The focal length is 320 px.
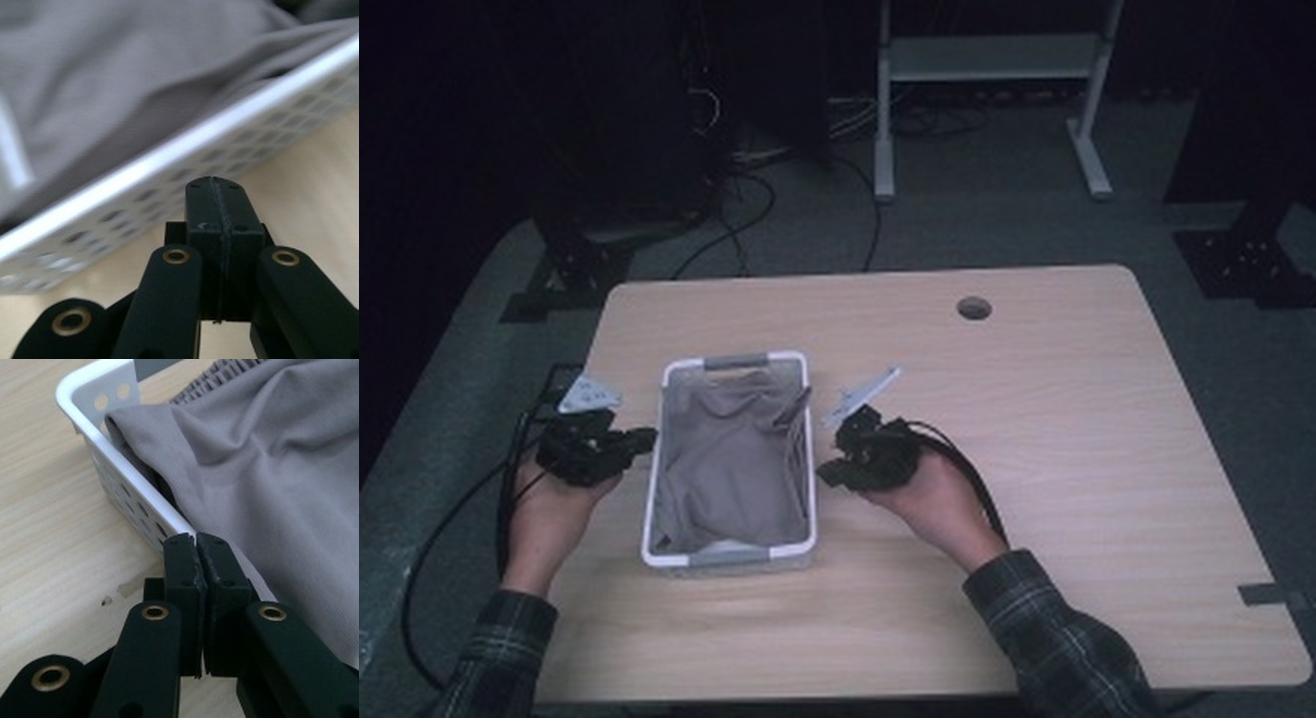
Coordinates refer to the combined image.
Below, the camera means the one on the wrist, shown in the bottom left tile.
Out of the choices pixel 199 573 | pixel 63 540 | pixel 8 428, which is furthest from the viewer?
pixel 8 428

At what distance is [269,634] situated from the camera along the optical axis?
0.07 m

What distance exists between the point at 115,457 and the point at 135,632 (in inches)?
2.69

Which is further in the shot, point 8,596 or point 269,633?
point 8,596

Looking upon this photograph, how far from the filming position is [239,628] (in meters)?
0.08

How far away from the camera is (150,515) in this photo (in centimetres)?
13.2

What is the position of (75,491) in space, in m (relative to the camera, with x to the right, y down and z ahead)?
(-0.069, -0.031, 0.210)

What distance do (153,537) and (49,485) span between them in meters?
0.09

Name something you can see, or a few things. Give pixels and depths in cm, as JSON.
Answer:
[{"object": "white basket", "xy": [94, 442], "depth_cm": 11.6}]

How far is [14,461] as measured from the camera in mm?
222

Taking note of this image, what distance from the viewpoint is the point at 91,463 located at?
222 mm

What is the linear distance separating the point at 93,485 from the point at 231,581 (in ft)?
0.52

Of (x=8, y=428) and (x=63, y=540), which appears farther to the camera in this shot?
(x=8, y=428)

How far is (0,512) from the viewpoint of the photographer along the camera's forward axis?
201 millimetres

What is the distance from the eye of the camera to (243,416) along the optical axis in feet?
0.62

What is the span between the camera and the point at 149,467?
0.12 meters

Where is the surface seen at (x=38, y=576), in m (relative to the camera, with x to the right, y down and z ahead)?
(-0.081, 0.022, 0.181)

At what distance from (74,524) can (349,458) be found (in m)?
0.17
